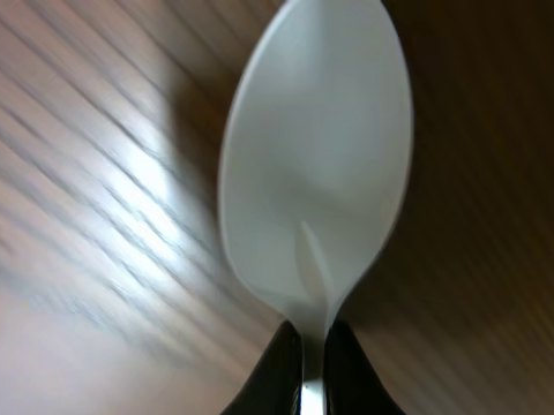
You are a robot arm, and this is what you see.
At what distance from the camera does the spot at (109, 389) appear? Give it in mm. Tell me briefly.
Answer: Looking through the camera, the spot at (109, 389) is about 113 millimeters away.
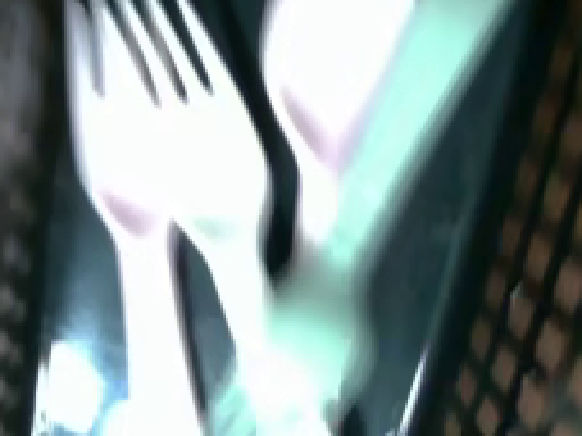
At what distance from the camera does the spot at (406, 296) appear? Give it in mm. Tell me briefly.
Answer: Looking through the camera, the spot at (406, 296) is about 208 millimeters away.
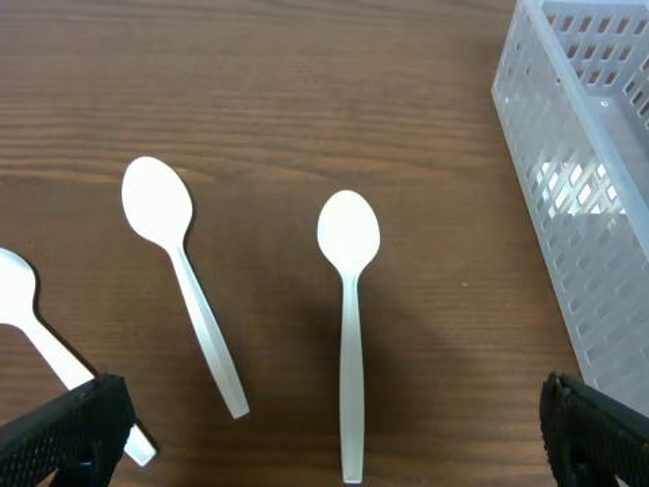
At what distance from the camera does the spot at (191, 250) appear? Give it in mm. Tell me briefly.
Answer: Looking through the camera, the spot at (191, 250) is about 257 millimeters away.
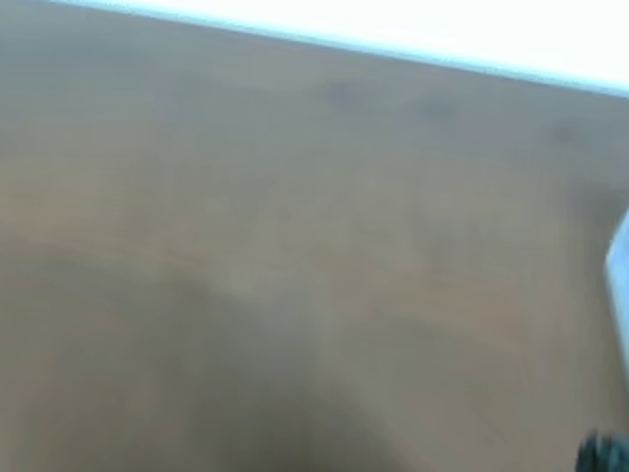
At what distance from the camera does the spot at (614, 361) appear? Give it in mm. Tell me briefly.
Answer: Looking through the camera, the spot at (614, 361) is about 370 millimeters away.
